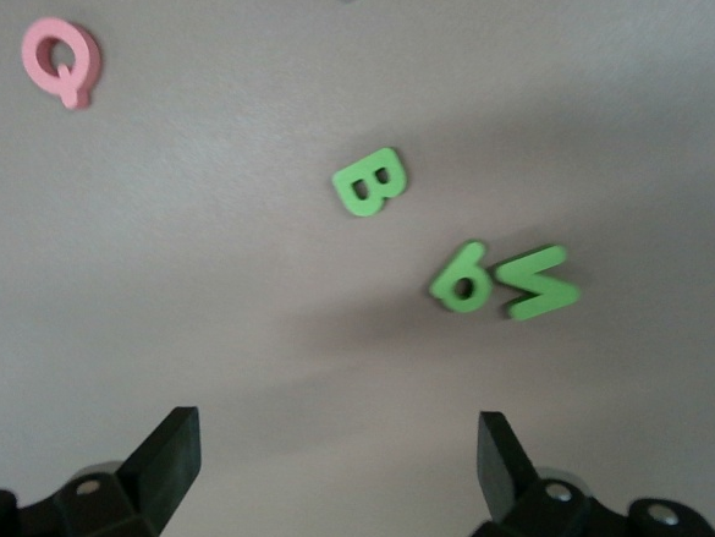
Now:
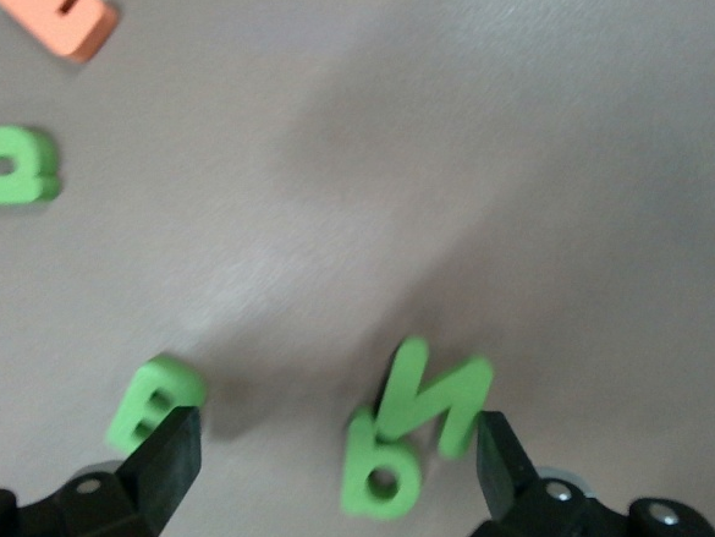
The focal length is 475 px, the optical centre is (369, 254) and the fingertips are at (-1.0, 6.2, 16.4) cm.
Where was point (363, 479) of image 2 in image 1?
[455, 279]
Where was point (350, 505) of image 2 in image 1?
[437, 290]
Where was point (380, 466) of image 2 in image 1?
[470, 278]
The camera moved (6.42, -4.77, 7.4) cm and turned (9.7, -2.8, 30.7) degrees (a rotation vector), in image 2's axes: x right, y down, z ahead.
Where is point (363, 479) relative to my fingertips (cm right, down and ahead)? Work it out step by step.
Match in image 1: (455, 279)
Lens distortion: small
With the camera's turn undone = (455, 279) rotated by (-9.7, 2.8, -30.7) degrees = (502, 302)
Parallax in y = 302 - 479 = -177 px
Pixels from centre = 302 - 254 = 48 px
Depth = (focal length · move down - pixels from centre · move ahead) / parallax = (475 · (-4.77) - 48 · 7.4) / (-177) = (-2265.75 - 355.2) / (-177) = -2620.95 / (-177) = 14.8 cm
Right of the camera = (x - centre x) · depth / focal length = (363 - 369) · 14.8 / 475 = -0.2 cm
Down from the camera = (y - centre y) · depth / focal length = (479 - 254) · 14.8 / 475 = 7.0 cm
From the fingertips = (right, down, depth) - fingertips = (-0.2, 7.0, 14.8) - (-1.0, 6.2, 16.4) = (0.8, 0.8, -1.6) cm
Between the fingers? yes
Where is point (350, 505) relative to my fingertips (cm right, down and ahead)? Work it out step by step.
Match in image 1: (437, 290)
Lens distortion: small
With the camera's turn undone = (437, 290) rotated by (-9.7, 2.8, -30.7) degrees = (492, 322)
Parallax in y = 322 - 505 = -183 px
Pixels from centre = 322 - 254 = 68 px
Depth = (focal length · move down - pixels from centre · move ahead) / parallax = (475 · (-4.77) - 68 · 7.4) / (-183) = (-2265.75 - 503.2) / (-183) = -2768.95 / (-183) = 15.1 cm
Right of the camera = (x - centre x) · depth / focal length = (350 - 369) · 15.1 / 475 = -0.6 cm
Down from the camera = (y - centre y) · depth / focal length = (505 - 254) · 15.1 / 475 = 8.0 cm
From the fingertips = (right, down, depth) - fingertips = (-0.6, 8.0, 15.1) - (-1.0, 6.2, 16.4) = (0.4, 1.8, -1.3) cm
Between the fingers? maybe
